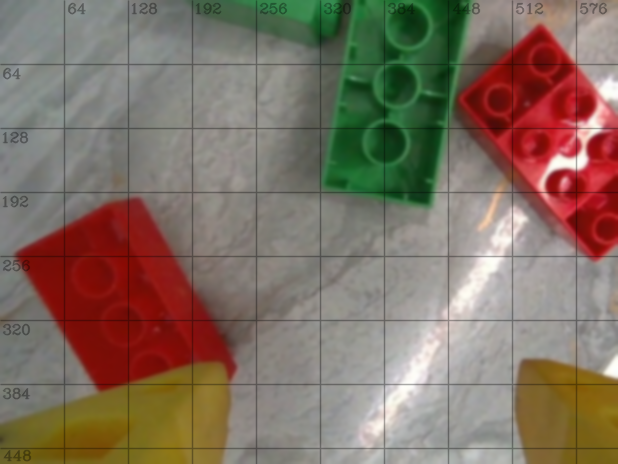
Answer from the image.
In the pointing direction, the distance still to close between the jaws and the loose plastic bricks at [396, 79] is 3 inches.
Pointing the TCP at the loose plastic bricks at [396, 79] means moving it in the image up.
